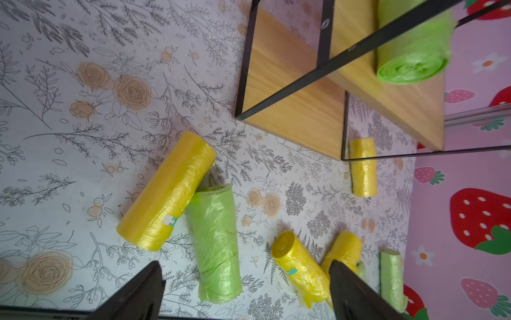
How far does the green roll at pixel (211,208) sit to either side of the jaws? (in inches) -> 1.8 in to the left.
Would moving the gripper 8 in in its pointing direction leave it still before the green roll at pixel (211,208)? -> No.
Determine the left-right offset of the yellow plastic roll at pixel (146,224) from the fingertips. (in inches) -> 4.3 in to the left.
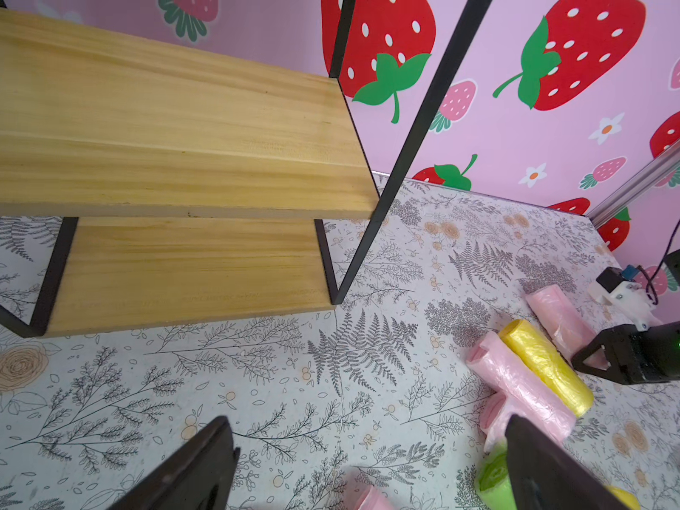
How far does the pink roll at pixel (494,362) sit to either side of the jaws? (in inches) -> 6.0 in to the right.
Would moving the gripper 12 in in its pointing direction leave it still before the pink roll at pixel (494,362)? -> No.
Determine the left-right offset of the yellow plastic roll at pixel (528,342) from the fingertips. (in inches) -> 8.4 in to the right.
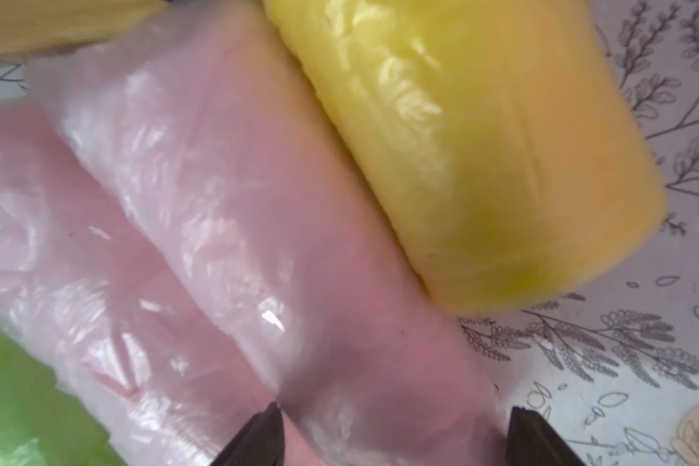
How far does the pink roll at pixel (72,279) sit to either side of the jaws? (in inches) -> 3.4 in to the left.
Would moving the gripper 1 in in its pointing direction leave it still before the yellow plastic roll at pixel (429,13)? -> No.
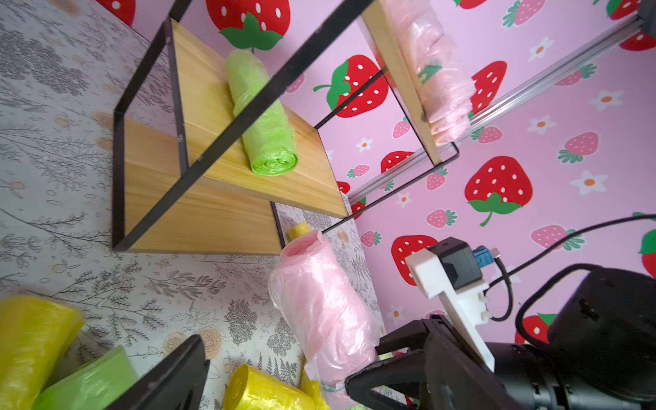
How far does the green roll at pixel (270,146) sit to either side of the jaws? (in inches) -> 2.0 in to the left.
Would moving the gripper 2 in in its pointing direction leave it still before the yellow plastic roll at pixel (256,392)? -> Yes.
